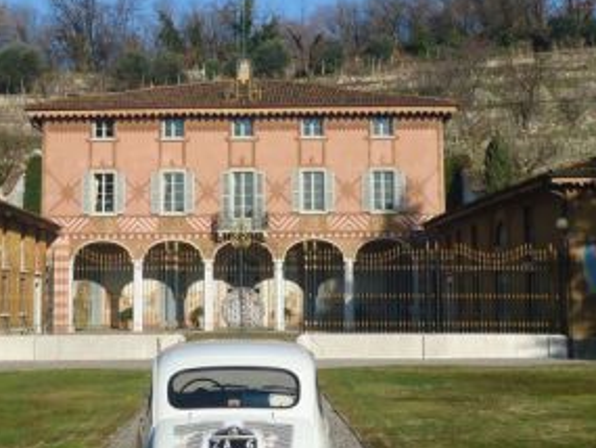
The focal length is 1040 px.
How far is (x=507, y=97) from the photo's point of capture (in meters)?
69.5

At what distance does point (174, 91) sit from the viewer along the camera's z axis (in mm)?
43026

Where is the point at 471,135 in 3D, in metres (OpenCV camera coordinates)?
(10.83, -5.59, 65.33)

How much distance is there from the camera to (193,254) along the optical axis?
4155cm

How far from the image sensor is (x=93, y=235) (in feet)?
132

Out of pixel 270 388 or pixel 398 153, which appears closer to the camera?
pixel 270 388

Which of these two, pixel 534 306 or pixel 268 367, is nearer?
pixel 268 367

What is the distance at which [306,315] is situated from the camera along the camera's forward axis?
39540 mm

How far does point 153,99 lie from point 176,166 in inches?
117

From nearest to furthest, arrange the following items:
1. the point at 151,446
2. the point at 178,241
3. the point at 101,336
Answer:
the point at 151,446 < the point at 101,336 < the point at 178,241

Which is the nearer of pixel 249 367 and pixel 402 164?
pixel 249 367

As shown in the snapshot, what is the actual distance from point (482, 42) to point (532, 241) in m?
49.4

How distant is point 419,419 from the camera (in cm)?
1416

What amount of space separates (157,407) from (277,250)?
33266 millimetres

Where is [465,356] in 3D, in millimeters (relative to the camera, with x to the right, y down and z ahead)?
(4097, 3249, 26018)

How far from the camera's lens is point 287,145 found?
41048 millimetres

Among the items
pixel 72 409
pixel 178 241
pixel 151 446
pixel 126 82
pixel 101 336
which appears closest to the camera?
pixel 151 446

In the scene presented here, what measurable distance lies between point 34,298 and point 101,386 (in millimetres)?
19663

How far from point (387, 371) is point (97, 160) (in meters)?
21.7

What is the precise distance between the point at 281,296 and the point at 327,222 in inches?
133

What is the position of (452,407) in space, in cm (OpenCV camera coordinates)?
(226, 268, 1559)

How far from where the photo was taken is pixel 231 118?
134 ft

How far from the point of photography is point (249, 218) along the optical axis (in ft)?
132
